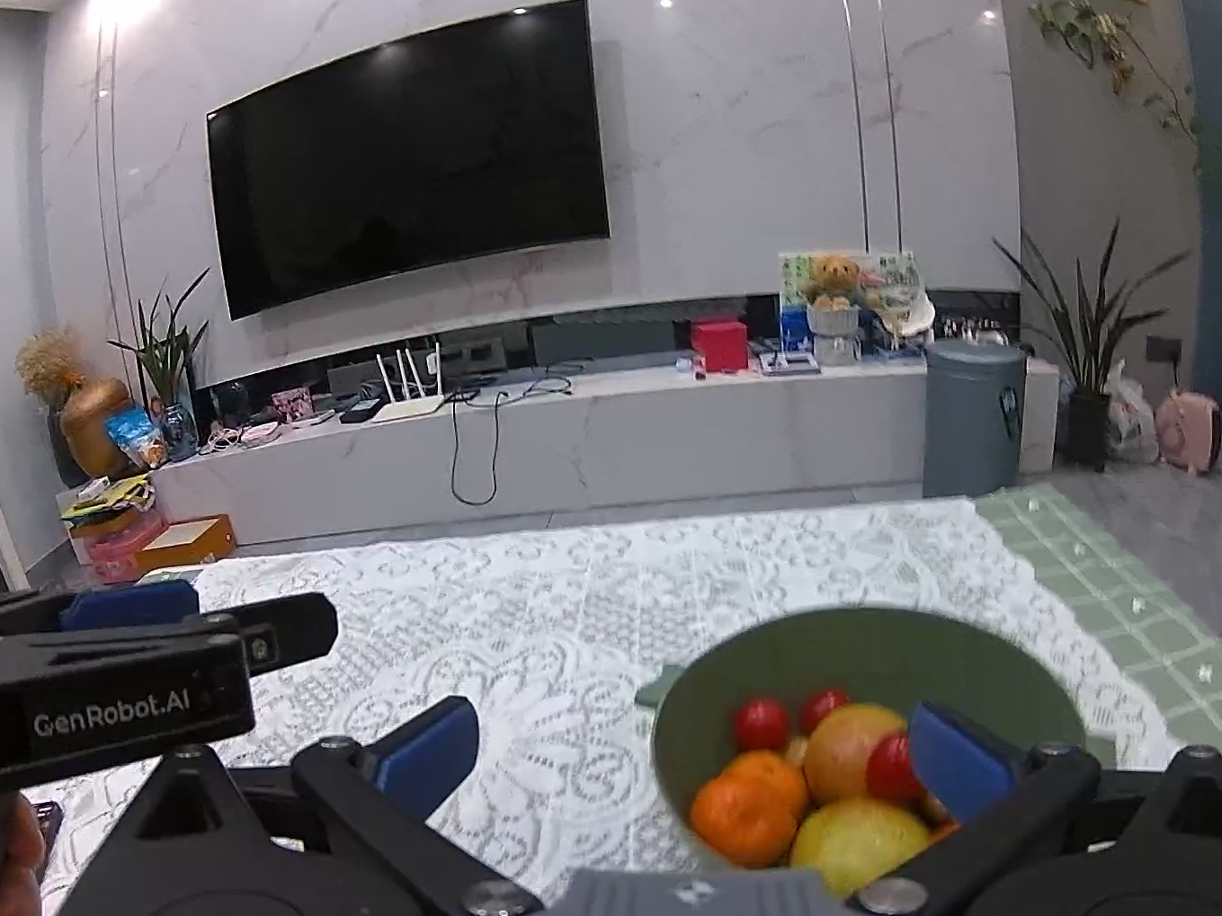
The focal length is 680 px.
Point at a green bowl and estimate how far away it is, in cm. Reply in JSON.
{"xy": [898, 659], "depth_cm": 36.1}
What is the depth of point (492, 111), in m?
1.433
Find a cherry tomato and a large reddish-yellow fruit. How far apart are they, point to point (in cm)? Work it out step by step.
Cherry tomato: pixel (763, 724), depth ≈ 33.9 cm
Large reddish-yellow fruit: pixel (839, 748), depth ≈ 30.6 cm
Offset in the image plane ≈ 3.3 cm
Depth offset = 33.9 - 30.6 = 3.3 cm
Total distance = √(offset in the image plane² + depth offset²) = √(3.3² + 3.3²) = 4.7 cm
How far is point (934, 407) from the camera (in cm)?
152.9
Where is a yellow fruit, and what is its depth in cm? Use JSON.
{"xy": [853, 841], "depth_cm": 24.6}
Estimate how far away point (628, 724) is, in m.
0.413
